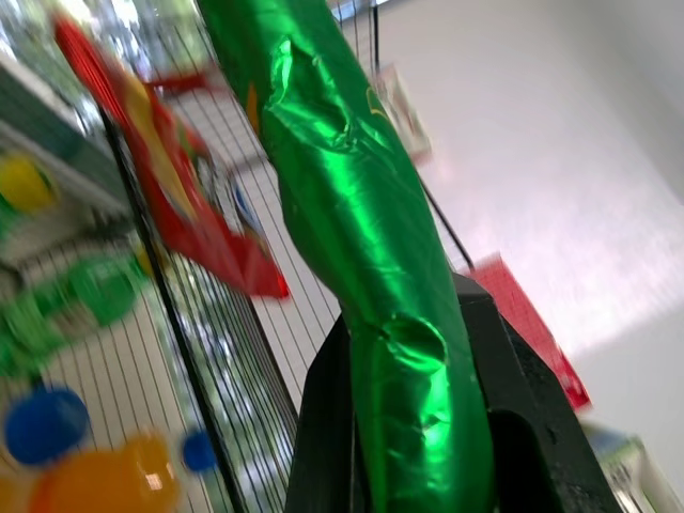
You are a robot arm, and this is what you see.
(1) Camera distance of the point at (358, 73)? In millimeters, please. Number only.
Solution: 64
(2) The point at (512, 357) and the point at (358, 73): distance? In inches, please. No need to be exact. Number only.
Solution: 2
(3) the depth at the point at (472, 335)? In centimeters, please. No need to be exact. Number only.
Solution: 7
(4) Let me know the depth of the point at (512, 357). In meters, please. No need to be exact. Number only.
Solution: 0.06
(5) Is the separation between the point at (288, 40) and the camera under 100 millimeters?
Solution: Yep
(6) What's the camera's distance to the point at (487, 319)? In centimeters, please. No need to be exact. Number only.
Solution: 7
